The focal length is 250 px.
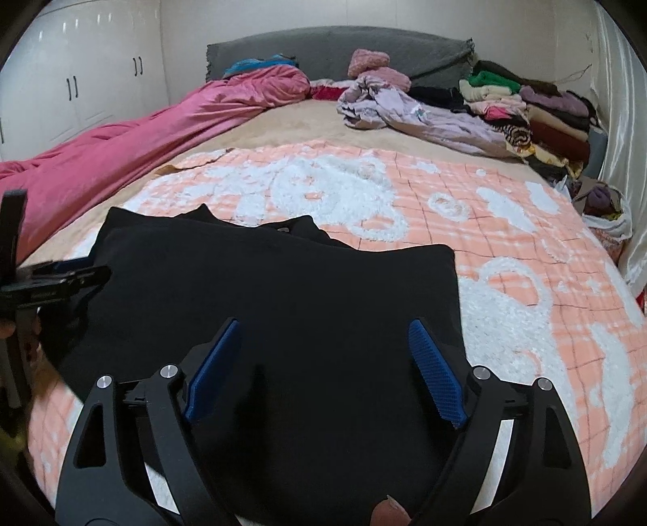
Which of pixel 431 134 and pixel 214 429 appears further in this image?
pixel 431 134

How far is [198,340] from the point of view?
0.148 meters

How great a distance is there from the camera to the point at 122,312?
15.6 centimetres

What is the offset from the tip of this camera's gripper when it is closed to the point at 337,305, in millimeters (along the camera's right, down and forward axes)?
(9, -4, 40)

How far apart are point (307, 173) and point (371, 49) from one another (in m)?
1.697

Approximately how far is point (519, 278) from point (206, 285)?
31.1 cm

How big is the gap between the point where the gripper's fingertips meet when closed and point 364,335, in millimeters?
35

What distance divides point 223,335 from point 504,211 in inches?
16.41

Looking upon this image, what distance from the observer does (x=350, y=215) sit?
0.302m

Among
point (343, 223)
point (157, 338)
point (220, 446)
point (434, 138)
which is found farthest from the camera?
point (434, 138)

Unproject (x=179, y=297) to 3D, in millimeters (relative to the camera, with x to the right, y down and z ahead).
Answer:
(-115, 31, 173)

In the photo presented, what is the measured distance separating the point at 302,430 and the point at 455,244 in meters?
0.246

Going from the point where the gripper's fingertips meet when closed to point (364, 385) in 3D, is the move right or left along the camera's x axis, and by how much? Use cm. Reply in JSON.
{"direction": "right", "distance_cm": 2.2}

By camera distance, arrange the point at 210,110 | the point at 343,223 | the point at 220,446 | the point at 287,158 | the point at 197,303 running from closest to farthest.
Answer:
the point at 220,446 → the point at 197,303 → the point at 343,223 → the point at 287,158 → the point at 210,110

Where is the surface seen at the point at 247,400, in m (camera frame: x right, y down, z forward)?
(-0.043, 0.081, 0.121)

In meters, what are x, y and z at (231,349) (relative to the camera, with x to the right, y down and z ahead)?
(-0.042, 0.042, 0.103)

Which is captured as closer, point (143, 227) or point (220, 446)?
point (220, 446)

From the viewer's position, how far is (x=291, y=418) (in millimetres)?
114

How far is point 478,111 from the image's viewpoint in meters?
1.089

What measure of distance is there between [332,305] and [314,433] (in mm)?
87

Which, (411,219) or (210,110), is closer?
(411,219)

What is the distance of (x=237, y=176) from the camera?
0.416m

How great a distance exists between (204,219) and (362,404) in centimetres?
25.2

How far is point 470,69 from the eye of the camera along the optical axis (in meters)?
1.196

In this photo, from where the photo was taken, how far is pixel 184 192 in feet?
1.258

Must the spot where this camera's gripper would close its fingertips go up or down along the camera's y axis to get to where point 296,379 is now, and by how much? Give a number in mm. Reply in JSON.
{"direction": "down", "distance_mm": 34}

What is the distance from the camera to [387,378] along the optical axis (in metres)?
0.129
